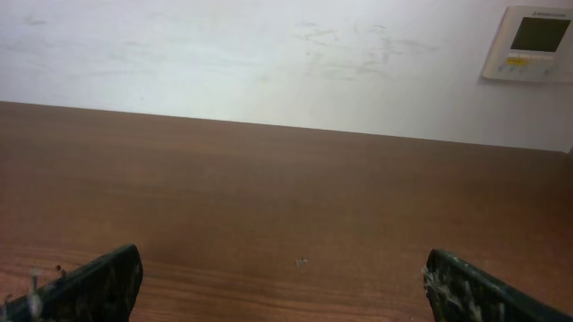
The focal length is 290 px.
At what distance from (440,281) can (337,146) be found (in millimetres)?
484

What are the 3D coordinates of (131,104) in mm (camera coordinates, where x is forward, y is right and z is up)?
(627, -332, 120)

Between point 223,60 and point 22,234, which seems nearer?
point 22,234

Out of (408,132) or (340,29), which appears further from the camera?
(408,132)

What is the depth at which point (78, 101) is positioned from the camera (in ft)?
2.072

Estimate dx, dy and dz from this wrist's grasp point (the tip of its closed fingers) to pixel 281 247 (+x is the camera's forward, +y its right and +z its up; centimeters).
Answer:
(23.4, -0.3, -6.5)

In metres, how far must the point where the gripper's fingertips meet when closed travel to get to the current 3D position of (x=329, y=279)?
0.224

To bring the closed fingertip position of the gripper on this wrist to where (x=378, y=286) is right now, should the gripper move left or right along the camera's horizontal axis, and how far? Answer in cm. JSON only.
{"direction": "right", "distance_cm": 9.5}

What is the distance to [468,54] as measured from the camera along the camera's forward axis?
0.539 m

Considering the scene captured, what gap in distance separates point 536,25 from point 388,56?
9.73 inches

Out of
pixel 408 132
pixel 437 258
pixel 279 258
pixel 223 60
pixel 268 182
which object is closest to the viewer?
pixel 437 258

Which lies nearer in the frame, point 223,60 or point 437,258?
point 437,258

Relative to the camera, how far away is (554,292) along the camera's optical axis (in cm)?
30.0

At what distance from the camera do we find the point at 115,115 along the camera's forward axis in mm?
618

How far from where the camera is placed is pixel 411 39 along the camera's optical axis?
53.3 centimetres

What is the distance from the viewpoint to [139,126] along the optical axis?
1.894 ft

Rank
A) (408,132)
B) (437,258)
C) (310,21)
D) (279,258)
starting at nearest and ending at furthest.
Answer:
(437,258) → (279,258) → (310,21) → (408,132)

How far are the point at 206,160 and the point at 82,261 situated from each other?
0.231 meters

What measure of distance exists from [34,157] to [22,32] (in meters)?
0.299

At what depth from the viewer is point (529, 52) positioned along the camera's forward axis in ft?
1.700

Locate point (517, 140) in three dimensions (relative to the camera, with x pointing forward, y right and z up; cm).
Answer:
(61.2, 49.5, 4.0)

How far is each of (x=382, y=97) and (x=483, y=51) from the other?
193 millimetres

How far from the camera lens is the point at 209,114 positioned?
62.9cm

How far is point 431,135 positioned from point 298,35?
34.8 cm

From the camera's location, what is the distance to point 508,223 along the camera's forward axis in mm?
396

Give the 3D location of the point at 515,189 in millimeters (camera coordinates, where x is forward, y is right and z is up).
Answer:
(475, 381, -49)

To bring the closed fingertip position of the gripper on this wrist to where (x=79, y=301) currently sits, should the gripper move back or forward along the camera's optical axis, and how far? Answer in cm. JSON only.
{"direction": "back", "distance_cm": 2.8}
